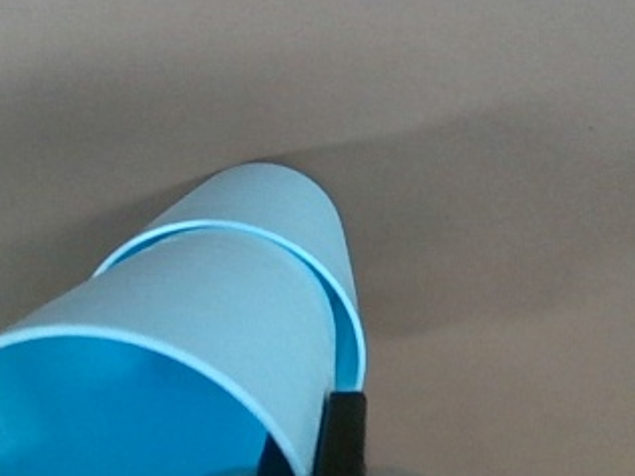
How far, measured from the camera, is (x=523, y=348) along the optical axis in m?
0.29

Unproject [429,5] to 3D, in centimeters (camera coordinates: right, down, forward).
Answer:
(3.6, -7.5, 24.3)

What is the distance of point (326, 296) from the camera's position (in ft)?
0.67

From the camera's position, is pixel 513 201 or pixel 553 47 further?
pixel 513 201

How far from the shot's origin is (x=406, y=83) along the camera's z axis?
0.831ft

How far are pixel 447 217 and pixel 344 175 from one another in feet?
0.13

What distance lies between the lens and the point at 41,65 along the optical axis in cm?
26.2

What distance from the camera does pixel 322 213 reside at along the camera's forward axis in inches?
9.59

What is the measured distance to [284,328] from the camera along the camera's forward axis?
0.16 meters

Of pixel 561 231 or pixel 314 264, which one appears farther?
pixel 561 231

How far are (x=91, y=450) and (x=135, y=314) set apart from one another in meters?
0.07

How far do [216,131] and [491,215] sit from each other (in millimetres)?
99

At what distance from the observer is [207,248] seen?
7.08 inches

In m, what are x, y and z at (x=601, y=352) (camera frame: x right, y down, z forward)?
(0.105, 0.042, 0.285)

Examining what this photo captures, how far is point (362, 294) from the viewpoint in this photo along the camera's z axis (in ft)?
0.93

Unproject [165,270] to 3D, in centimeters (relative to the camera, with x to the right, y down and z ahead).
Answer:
(-3.1, 0.6, 16.3)

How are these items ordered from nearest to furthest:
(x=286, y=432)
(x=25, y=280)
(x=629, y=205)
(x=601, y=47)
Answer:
(x=286, y=432), (x=601, y=47), (x=629, y=205), (x=25, y=280)

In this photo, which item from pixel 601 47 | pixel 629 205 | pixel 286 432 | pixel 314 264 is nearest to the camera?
pixel 286 432

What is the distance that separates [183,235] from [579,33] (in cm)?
14.3

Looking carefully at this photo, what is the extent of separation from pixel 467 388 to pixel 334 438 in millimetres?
162

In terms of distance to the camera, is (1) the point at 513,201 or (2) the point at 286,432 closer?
(2) the point at 286,432

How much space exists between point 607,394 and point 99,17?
0.742ft

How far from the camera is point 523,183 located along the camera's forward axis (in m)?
0.26
